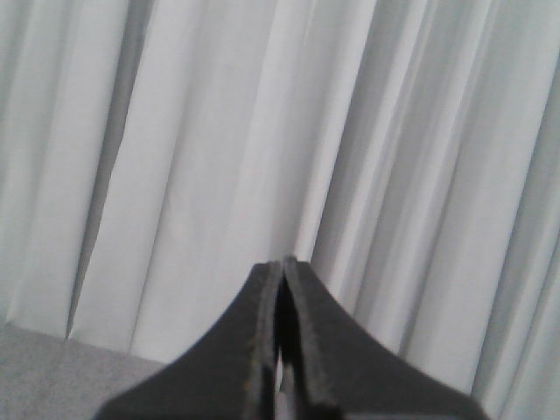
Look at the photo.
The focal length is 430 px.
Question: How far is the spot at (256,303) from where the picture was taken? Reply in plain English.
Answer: The distance from the camera to the spot at (256,303) is 0.094 m.

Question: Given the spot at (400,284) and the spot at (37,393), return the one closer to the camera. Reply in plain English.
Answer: Between the spot at (37,393) and the spot at (400,284), the nearer to the camera turns out to be the spot at (37,393).

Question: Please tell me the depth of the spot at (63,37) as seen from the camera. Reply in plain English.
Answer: The depth at the spot at (63,37) is 0.635 m.

